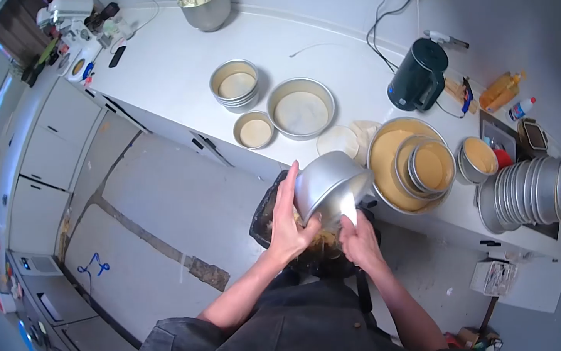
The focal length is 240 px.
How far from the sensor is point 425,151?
0.661 m

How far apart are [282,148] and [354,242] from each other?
0.443 m

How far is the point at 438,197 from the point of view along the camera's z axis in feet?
2.061

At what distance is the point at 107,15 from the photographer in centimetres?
115.2

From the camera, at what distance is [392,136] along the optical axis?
2.469 feet

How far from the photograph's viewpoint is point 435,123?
0.761m

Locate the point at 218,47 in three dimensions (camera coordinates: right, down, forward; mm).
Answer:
(-324, -629, 1036)

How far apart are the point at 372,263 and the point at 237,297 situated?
0.251m

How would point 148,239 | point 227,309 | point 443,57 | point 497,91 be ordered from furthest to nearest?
point 148,239 > point 497,91 > point 443,57 > point 227,309

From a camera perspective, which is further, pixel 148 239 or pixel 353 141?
pixel 148 239

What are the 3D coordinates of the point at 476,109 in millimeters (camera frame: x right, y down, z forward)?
(860, -276, 752)

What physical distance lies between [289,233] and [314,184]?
0.306 ft

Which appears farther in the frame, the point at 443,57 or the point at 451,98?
the point at 451,98

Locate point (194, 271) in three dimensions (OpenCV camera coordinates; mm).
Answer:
(-614, 682, 1507)

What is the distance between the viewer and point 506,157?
0.711 meters

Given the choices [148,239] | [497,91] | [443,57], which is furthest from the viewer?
[148,239]

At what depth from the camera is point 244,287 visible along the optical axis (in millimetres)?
372

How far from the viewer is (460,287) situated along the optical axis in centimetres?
131.4

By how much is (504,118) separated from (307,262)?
1.188 m

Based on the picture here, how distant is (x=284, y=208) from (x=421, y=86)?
0.621 m

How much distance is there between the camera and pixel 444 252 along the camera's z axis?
1350 mm

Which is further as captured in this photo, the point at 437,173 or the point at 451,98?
the point at 451,98

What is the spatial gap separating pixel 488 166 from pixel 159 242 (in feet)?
6.518
